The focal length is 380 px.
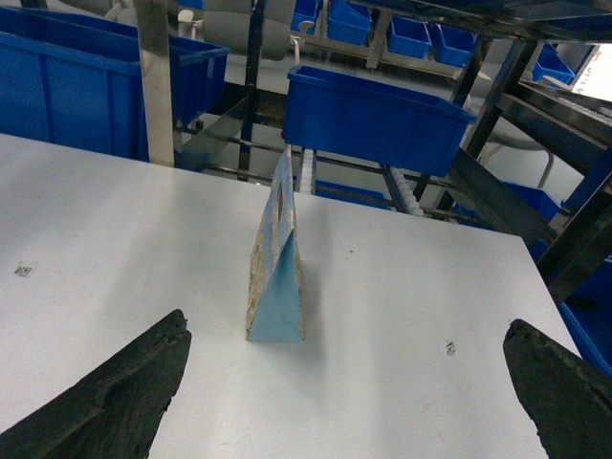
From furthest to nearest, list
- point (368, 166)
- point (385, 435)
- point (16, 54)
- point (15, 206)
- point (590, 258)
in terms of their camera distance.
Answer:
point (368, 166), point (590, 258), point (16, 54), point (15, 206), point (385, 435)

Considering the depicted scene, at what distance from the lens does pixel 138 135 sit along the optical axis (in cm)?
64.0

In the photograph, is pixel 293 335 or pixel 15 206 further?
pixel 15 206

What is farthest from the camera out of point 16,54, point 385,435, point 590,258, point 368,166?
point 368,166

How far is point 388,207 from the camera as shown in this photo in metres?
0.97

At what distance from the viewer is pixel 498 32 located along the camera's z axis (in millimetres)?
911

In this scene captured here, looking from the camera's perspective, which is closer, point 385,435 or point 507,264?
point 385,435

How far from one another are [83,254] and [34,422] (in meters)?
0.42

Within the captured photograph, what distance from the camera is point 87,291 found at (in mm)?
390

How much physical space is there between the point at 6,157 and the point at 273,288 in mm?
457

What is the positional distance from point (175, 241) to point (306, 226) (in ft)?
0.56

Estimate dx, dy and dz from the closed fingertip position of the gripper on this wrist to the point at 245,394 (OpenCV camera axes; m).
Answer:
(-0.070, 0.114, 0.239)

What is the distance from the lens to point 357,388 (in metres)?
0.36

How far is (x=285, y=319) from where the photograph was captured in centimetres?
36.3

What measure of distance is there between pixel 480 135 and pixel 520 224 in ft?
1.59

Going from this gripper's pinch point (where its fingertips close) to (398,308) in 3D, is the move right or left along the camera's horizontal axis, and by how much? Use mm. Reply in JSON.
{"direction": "right", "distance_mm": 89}

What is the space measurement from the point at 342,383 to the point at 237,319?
123 mm

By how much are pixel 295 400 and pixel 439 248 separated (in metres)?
0.32

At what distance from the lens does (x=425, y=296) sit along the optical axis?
47.7 centimetres

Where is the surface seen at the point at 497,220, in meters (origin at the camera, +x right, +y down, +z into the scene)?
(0.408, -0.042, 0.858)

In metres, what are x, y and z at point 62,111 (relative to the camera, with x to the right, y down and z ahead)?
(-0.398, -0.203, 0.604)

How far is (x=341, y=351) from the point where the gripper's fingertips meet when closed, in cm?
30.6

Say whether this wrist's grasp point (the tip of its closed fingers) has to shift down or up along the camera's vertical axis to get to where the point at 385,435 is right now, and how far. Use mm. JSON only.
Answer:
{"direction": "down", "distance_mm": 149}

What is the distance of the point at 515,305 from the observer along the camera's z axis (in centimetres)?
49.9

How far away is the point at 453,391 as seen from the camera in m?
0.38

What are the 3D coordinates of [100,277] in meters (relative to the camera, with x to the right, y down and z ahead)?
(-0.226, 0.041, 0.406)

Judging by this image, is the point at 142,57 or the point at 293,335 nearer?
the point at 293,335
